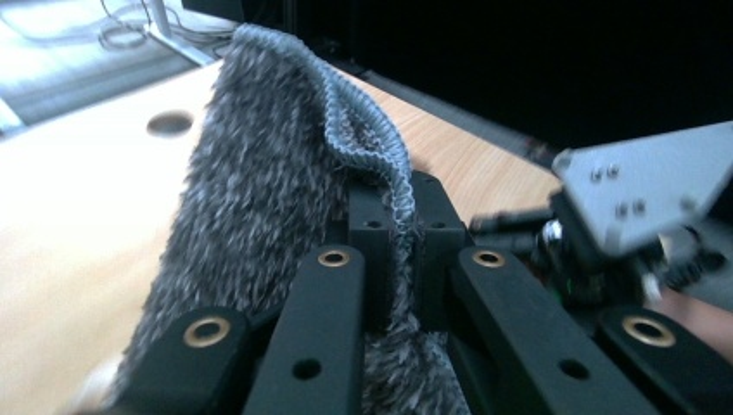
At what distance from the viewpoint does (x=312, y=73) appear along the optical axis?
0.380 feet

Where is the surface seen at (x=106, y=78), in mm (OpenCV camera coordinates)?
(-1096, -544, 1573)

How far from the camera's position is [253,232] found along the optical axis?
0.120m

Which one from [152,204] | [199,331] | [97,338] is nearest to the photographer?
[199,331]

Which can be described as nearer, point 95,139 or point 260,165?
point 260,165

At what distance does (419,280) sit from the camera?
0.087 m

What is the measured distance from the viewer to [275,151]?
4.73 inches

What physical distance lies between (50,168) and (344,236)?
42.1 centimetres

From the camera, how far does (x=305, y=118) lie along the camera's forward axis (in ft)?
0.391

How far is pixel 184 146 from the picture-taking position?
0.413m

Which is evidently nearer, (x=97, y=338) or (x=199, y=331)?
(x=199, y=331)

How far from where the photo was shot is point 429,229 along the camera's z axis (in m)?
0.084

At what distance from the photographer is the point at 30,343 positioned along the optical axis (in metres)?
0.261

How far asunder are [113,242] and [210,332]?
322mm

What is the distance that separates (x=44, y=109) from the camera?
140.0 cm

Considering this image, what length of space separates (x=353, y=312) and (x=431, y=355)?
3.7 cm

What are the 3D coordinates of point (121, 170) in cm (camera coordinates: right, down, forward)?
(-24.8, -3.7, 37.9)

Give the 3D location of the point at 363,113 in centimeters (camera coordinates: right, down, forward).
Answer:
(0.0, -2.8, 11.4)

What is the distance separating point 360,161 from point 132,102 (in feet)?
1.546

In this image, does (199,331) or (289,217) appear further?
(289,217)

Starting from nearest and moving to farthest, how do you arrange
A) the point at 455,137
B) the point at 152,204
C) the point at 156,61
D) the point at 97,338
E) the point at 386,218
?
the point at 386,218 → the point at 97,338 → the point at 152,204 → the point at 455,137 → the point at 156,61

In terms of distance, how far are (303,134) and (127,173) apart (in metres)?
0.340

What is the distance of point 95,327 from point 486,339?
30.9 cm
